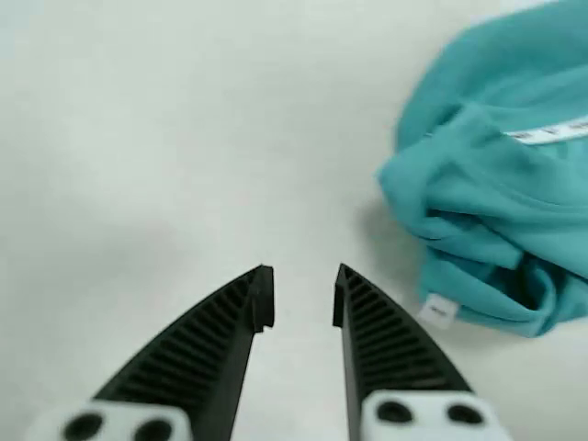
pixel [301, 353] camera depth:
25 cm
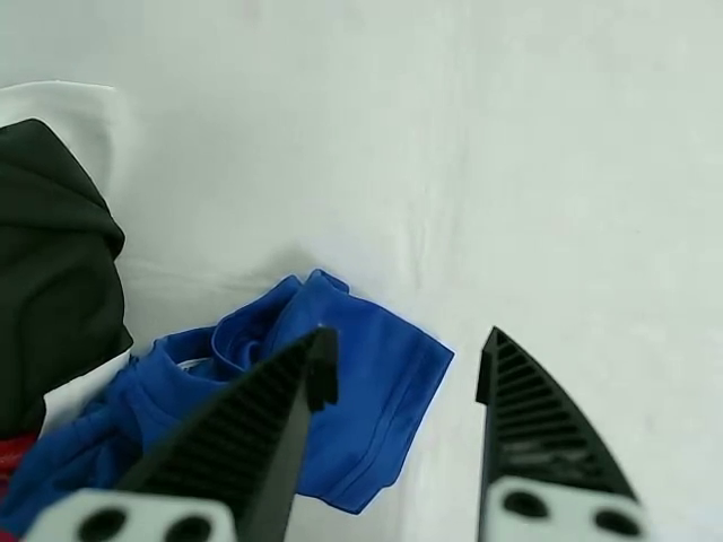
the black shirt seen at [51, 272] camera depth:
22 cm
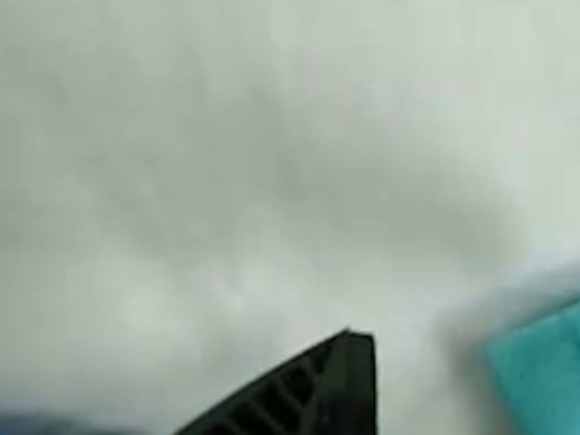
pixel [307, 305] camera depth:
14 cm
